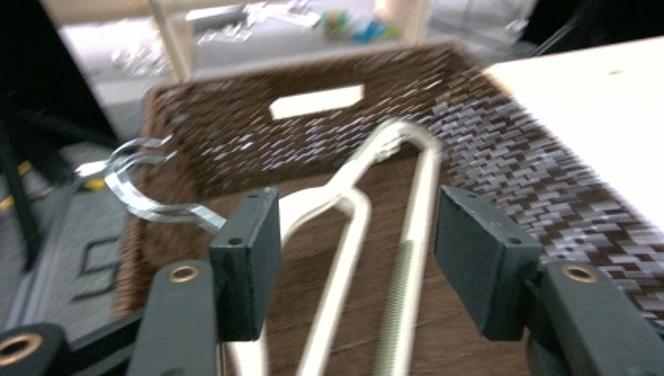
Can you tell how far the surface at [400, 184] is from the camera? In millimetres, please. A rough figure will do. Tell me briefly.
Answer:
The surface at [400, 184] is at a depth of 340 mm.
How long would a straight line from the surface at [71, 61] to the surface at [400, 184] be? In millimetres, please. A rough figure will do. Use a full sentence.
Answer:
In the real scene, the surface at [71, 61] and the surface at [400, 184] are separated by 1137 mm, point to point.
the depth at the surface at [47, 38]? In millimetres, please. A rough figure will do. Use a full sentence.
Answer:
Seen from the camera, the surface at [47, 38] lies at a depth of 943 mm.
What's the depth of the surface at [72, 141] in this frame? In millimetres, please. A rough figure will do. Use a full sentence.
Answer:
Along the camera's viewing axis, the surface at [72, 141] is 1115 mm out.
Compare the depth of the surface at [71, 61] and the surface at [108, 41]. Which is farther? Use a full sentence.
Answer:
Comparing how far the surface at [71, 61] and the surface at [108, 41] are from the camera, the farther is the surface at [108, 41].
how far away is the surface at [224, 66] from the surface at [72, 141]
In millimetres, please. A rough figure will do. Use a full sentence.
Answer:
The distance separating the surface at [72, 141] and the surface at [224, 66] is roughly 812 mm.
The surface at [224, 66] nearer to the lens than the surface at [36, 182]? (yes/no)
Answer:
No
